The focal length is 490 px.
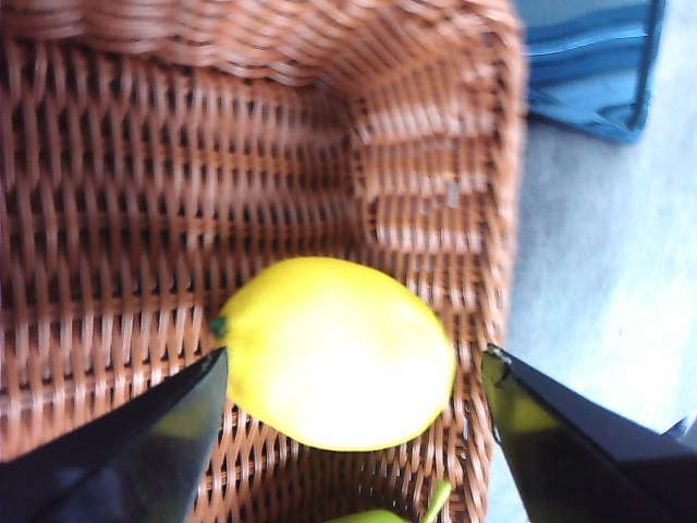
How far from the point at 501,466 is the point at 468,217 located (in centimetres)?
20.7

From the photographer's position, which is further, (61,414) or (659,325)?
(659,325)

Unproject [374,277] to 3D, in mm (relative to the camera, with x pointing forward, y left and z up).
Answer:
(152, -5, -5)

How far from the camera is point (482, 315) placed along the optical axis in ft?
0.604

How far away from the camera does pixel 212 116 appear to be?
0.160 metres

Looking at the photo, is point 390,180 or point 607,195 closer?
point 390,180

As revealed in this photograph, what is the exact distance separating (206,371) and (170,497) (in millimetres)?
27

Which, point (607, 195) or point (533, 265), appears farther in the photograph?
point (607, 195)

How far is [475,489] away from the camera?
193 millimetres

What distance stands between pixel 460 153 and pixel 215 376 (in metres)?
0.117

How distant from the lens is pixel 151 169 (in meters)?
0.151

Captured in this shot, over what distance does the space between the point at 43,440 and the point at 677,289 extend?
51.3cm

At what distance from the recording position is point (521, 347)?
0.312m

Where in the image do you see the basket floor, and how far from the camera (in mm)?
(164,162), 154 mm

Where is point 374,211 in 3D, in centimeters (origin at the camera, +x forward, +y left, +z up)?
(20.6, -0.7, 2.1)

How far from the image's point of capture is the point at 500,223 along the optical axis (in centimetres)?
17.9

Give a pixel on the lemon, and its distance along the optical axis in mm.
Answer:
(337,355), 134 mm

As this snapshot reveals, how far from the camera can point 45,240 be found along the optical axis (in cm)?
13.6

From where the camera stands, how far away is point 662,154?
1.311 feet
